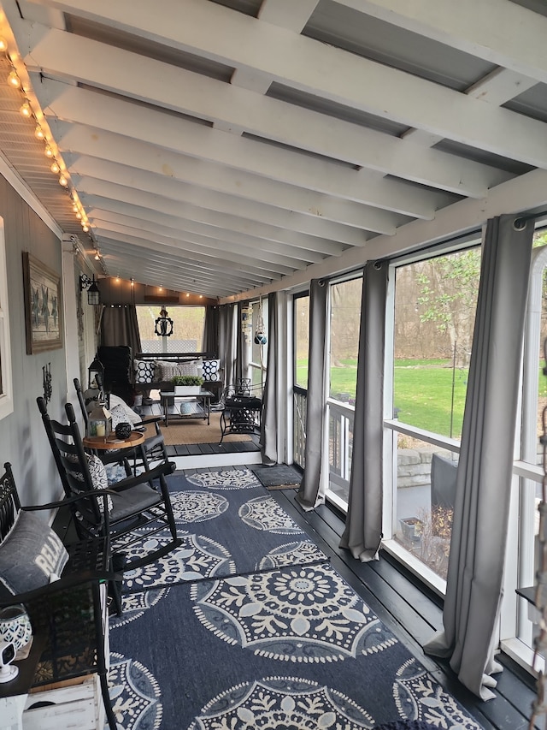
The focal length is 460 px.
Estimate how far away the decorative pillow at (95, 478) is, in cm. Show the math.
Endpoints: (67, 454), (111, 510)
Actual span ~ 45.4 cm
Apparent span = sqrt((111 - 67)**2 + (510 - 454)**2) = 71 px
Distance from the camera = focal length * actual span / apparent span = 460 * 45.4 / 71 = 294.1 cm
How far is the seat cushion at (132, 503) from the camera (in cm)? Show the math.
Endpoints: (109, 515), (161, 495)
Actual span ~ 36.3 cm
Apparent span = sqrt((161 - 109)**2 + (515 - 495)**2) = 56 px
Distance from the camera = focal length * actual span / apparent span = 460 * 36.3 / 56 = 298.2 cm
